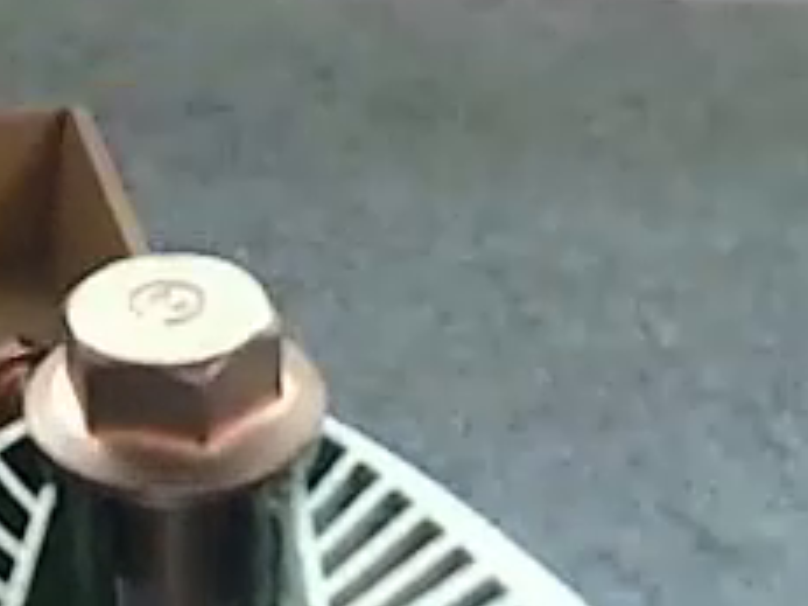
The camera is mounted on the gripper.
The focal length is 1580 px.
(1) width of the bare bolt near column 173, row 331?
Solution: 1.6 cm
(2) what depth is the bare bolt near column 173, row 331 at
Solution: 11.4 cm
